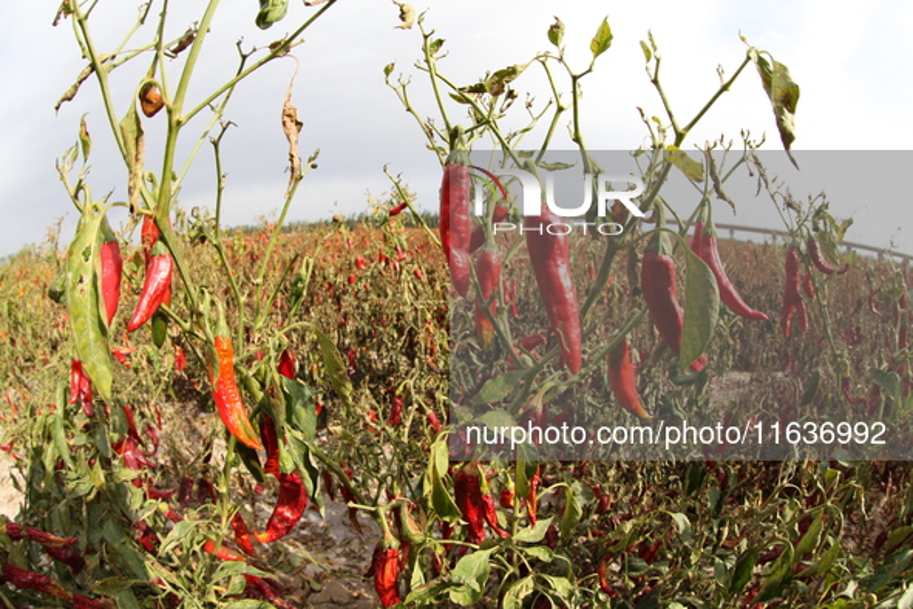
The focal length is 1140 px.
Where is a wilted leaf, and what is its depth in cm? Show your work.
Location: (699, 308)
Opposite edges: (689, 365), (695, 254)
Apparent size = sqrt((695 - 689)^2 + (365 - 254)^2) = 111 px
Real size ≈ 7.8 cm
Distance = focal length * real size / apparent size = 1140 * 7.8 / 111 = 80.1 cm
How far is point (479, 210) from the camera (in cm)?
84.5
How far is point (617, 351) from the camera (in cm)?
89.9
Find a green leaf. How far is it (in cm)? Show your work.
Location: (88, 302)
Opposite edges: (85, 204), (104, 399)
Apparent size = sqrt((104 - 85)^2 + (399 - 204)^2) = 196 px
Real size ≈ 11.2 cm
Distance = focal length * real size / apparent size = 1140 * 11.2 / 196 = 65.1 cm
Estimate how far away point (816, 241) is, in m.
0.995
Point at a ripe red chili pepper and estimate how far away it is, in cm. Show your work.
Location: (555, 285)
Opposite edges: (543, 206), (576, 371)
Apparent size = sqrt((576 - 543)^2 + (371 - 206)^2) = 168 px
Real size ≈ 12.6 cm
Distance = focal length * real size / apparent size = 1140 * 12.6 / 168 = 85.5 cm
